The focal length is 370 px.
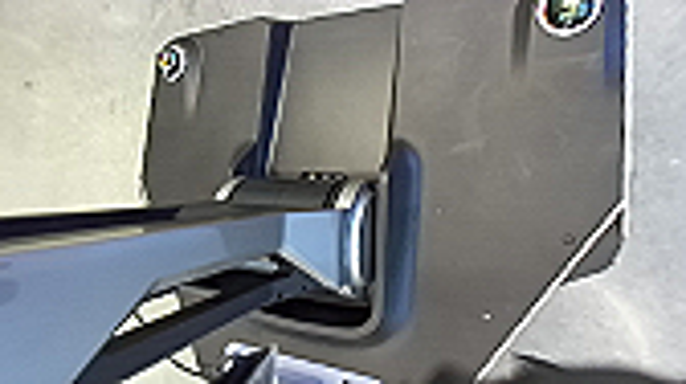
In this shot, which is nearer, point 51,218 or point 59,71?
point 51,218

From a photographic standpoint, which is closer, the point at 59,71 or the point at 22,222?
the point at 22,222

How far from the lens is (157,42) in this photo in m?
0.956

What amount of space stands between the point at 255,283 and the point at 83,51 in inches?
45.45

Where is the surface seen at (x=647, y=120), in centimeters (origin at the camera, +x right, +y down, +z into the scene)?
(46.1, -10.9, 55.7)

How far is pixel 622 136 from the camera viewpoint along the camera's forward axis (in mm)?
341

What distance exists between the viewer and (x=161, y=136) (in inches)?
23.36

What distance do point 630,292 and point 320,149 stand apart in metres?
0.520

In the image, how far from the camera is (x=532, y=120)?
37.3cm

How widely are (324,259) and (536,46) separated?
303mm

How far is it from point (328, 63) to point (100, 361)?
459 mm

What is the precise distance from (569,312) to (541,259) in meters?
0.322

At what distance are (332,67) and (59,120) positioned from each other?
104.2cm

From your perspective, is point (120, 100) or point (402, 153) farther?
point (120, 100)

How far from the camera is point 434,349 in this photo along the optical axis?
1.240ft

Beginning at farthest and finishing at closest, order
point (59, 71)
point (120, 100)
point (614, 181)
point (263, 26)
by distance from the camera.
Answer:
point (59, 71), point (120, 100), point (263, 26), point (614, 181)

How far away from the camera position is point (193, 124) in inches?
22.32

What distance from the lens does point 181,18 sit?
920 mm

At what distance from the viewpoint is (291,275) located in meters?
0.302

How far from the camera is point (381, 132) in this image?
0.473m

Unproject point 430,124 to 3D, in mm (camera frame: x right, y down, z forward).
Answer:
(98, -75, 408)

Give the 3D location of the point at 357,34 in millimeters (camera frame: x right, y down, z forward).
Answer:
(21, -223, 522)

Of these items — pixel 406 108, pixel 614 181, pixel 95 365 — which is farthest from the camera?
pixel 406 108
